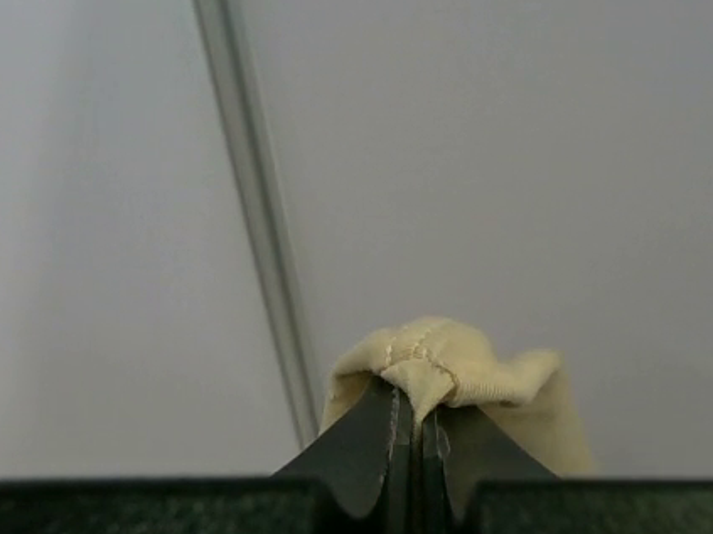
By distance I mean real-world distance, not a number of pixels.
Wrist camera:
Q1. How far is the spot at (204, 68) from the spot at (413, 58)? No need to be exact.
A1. 15 cm

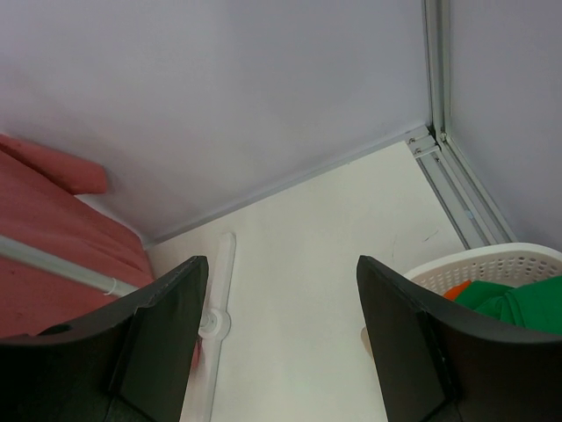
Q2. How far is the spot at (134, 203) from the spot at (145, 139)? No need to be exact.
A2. 19 cm

